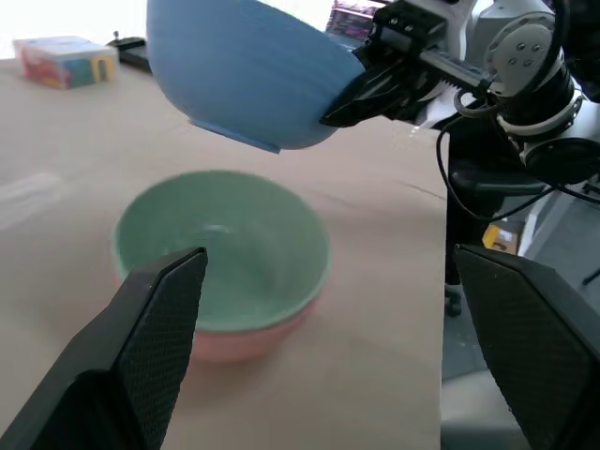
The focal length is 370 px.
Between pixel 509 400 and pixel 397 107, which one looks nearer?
pixel 509 400

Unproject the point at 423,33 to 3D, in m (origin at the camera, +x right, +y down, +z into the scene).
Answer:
(0.072, -0.115, 0.215)

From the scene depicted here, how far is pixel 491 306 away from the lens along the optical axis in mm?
84

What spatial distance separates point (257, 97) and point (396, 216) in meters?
0.253

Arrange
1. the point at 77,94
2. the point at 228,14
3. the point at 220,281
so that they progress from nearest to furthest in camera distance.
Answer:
the point at 228,14 → the point at 220,281 → the point at 77,94

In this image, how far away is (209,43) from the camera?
189 millimetres

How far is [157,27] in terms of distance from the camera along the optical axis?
0.645 feet

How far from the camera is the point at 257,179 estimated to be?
273 millimetres

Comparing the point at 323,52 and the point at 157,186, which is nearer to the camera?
the point at 323,52

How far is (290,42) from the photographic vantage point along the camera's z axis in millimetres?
191

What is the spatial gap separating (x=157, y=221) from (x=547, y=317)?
0.797 ft

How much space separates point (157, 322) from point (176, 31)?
176 millimetres

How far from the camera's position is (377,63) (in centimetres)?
22.8

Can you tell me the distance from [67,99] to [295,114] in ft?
1.609

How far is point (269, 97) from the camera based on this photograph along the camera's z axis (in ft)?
0.684

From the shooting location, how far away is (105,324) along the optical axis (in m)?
0.063

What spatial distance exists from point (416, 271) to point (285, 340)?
0.150 m

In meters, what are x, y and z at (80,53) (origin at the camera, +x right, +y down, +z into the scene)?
(-0.349, -0.278, 0.577)

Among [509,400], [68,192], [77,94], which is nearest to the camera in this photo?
[509,400]

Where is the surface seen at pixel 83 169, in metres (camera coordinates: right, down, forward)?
(-0.232, -0.064, 0.391)

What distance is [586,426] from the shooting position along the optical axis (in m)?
0.062

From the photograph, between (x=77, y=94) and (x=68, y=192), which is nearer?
(x=68, y=192)

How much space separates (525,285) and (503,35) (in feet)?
0.900
